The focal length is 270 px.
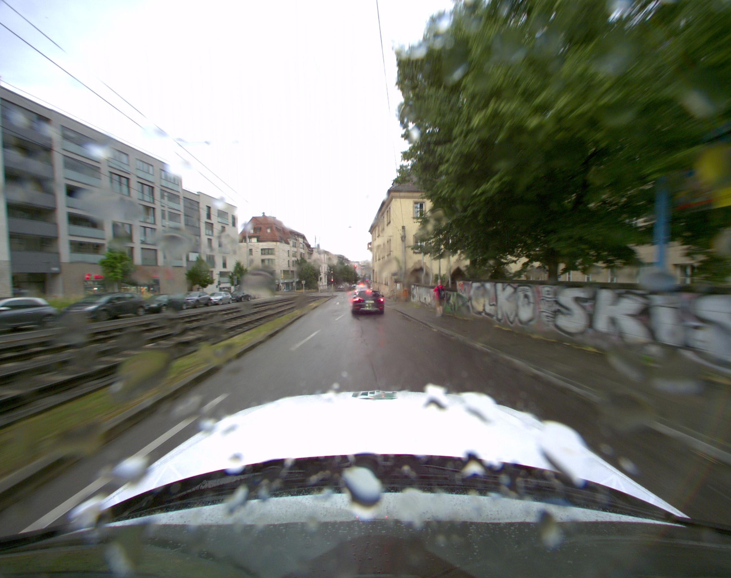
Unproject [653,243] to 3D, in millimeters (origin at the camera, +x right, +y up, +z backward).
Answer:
(7658, 1185, -7102)

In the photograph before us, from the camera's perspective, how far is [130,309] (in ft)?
57.7

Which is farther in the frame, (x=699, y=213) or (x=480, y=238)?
(x=480, y=238)

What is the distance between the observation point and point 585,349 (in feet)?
19.4

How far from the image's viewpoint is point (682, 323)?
4.20 metres

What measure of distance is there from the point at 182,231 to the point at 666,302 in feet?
173

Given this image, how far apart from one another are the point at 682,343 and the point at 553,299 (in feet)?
9.10

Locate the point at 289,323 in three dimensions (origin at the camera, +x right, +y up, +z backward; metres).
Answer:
(-3.17, -1.43, -11.52)

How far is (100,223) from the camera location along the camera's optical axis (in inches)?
1275

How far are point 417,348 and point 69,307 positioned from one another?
1872 cm

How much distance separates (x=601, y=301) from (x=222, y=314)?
65.8 ft

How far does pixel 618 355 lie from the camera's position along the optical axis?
17.1ft

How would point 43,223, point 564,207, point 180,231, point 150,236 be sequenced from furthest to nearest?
point 180,231, point 150,236, point 43,223, point 564,207

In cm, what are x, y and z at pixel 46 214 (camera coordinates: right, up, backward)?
(-3229, 747, -2842)

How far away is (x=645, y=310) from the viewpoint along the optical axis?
4.74m

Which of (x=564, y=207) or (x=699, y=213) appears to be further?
(x=564, y=207)

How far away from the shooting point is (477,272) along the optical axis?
1286 cm

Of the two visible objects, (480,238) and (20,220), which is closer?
(480,238)

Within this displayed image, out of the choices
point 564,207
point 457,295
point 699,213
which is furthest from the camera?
point 457,295

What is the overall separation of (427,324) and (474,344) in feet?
13.8

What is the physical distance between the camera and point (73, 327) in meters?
14.7

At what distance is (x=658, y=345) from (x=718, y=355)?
78 cm

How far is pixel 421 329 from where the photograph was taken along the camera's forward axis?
1101cm
